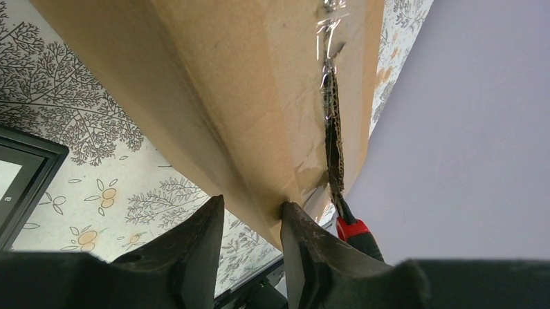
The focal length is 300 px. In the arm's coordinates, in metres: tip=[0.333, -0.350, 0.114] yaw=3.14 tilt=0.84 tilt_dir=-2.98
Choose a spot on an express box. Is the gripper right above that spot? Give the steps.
Express box: at (240, 83)
Spot straight below the gripper: (253, 206)
Gap right in the picture ≈ -0.016 m
Gap up in the picture ≈ 0.077 m
Picture right, in the arm's axes = (cos(yaw), sin(yaw)) = (cos(3.14), sin(3.14)) = (-1.000, 0.002)
Picture up, in the arm's axes = (-sin(yaw), cos(yaw)) = (-0.002, -1.000)
Move = gap right × picture right + gap up × picture up = -0.016 × (-1.000, 0.002) + 0.077 × (-0.002, -1.000) = (0.016, -0.077) m
Target = tip + move = (0.333, -0.350) + (0.016, -0.077) = (0.349, -0.427) m
Length of the move = √(0.016² + (-0.077)²) = 0.079 m
Lined up (within 0.02 m)? 0.079 ≥ 0.02, so no
